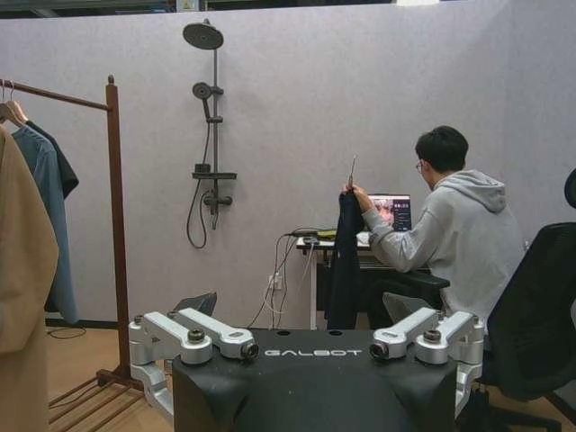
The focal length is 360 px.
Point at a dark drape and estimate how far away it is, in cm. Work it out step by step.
Pixel: (344, 261)
Edge pixels: (332, 258), (358, 261)
Apparent size = √((358 - 332)² + (261 - 258)²) = 26 px
True size ≈ 9.6 cm
Depth = focal length × true size / apparent size = 360 × 9.6 / 26 = 132.9 cm
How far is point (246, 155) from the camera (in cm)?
234.8
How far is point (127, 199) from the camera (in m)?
2.466
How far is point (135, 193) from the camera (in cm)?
245.6
